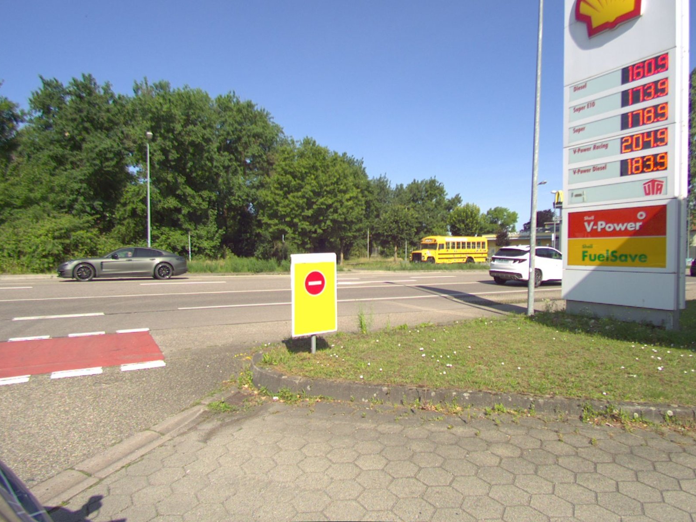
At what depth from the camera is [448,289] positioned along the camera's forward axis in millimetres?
15787

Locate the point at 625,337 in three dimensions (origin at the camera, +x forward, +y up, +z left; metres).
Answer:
(7.09, -1.21, -4.52)

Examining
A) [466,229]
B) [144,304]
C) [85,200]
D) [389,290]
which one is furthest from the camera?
[466,229]

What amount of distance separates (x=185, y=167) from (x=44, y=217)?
415 inches

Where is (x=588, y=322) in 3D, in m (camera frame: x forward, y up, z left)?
(7.89, -1.08, -4.36)

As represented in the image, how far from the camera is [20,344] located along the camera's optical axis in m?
6.26

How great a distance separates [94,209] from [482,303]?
97.5 feet

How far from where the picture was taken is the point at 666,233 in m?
7.30

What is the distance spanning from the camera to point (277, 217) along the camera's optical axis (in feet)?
108

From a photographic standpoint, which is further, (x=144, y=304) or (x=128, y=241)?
(x=128, y=241)

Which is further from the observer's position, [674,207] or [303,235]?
[303,235]

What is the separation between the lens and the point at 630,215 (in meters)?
7.76

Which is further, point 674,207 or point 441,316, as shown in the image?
point 441,316

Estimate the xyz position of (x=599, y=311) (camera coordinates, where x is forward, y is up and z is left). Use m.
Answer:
(8.30, -0.93, -4.78)

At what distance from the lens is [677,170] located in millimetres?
7096

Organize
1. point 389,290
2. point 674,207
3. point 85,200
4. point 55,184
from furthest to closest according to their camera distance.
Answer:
point 85,200 → point 55,184 → point 389,290 → point 674,207

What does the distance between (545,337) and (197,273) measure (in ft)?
52.4

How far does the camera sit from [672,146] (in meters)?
7.15

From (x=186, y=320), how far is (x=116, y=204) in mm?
30920

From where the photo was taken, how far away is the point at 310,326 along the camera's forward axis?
8088mm

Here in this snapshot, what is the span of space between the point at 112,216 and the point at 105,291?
23322 mm

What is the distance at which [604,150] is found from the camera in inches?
321

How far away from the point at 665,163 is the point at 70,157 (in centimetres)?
3737
